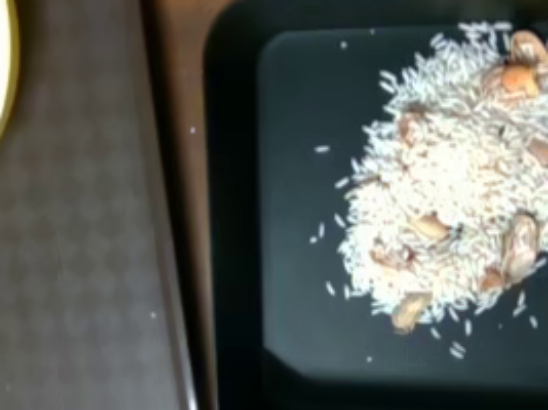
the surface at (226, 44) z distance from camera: 11 inches.
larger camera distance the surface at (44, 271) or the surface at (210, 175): The surface at (44, 271).
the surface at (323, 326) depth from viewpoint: 12 inches.
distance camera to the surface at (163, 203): 12 inches.
